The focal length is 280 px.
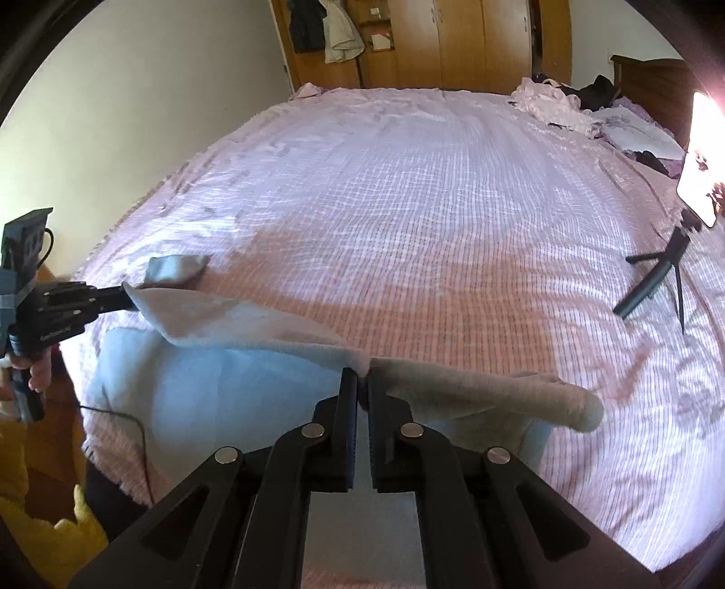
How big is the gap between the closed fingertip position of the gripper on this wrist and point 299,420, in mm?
127

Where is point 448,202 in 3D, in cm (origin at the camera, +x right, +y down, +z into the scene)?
(12.4, -14.5, 36.8)

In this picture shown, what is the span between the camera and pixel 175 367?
27.7 cm

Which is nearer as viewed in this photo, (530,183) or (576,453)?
(576,453)

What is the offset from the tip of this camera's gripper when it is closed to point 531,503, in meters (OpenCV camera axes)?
(0.041, 0.013, -0.083)

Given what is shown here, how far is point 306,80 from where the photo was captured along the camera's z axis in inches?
96.31

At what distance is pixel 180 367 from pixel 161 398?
48mm

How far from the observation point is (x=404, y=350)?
0.244m

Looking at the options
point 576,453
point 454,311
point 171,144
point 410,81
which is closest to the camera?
point 576,453

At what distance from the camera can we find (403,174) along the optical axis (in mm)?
439

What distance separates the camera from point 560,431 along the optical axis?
16.8 cm

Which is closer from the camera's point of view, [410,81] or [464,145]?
[464,145]

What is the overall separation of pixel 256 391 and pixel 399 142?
0.569 meters

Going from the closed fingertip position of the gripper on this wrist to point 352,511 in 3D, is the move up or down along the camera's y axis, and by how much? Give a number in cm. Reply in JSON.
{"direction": "down", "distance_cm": 12.5}

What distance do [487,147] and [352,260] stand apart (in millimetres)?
442

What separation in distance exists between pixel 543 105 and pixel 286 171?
103.5 centimetres

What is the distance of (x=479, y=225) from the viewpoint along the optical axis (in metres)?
0.331

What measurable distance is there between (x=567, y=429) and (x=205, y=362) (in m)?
0.365

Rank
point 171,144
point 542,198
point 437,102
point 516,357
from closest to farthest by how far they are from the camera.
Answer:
point 516,357, point 542,198, point 437,102, point 171,144

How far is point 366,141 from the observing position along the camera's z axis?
0.582 meters

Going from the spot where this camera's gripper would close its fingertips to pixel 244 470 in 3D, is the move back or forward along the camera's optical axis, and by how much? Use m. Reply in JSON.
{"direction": "back", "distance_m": 0.067}

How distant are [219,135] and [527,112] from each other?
90.75 inches

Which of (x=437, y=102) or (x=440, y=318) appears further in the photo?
(x=437, y=102)

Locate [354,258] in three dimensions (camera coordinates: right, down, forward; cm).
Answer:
(-0.8, -5.3, 32.7)

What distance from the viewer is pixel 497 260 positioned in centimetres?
29.2

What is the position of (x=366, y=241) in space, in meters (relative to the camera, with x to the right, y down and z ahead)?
(0.006, -0.078, 0.343)

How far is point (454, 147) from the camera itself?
50.1 cm
